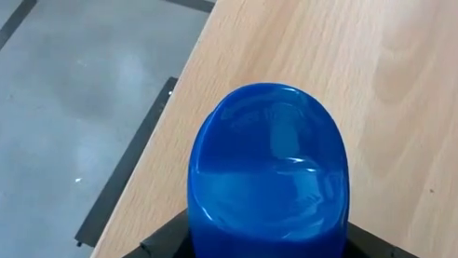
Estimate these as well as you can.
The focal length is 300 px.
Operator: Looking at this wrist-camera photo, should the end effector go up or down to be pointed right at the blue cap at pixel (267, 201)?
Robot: I'd say up.
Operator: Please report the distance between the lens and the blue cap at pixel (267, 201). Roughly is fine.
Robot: It's roughly 7 centimetres from the lens.
